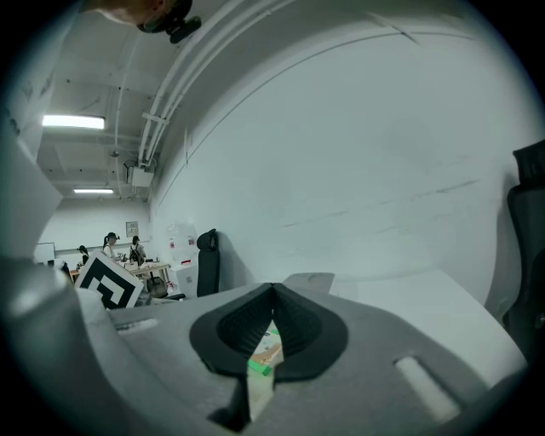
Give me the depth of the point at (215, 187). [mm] Maybe 1034mm.
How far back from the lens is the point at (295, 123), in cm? Depth: 61.9cm.
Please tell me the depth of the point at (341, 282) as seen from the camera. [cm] Close to 50.8cm.
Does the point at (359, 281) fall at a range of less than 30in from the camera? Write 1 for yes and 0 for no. 1
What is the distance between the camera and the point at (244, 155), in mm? Roughly 835mm.
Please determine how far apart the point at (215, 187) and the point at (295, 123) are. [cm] Close to 79.5cm.
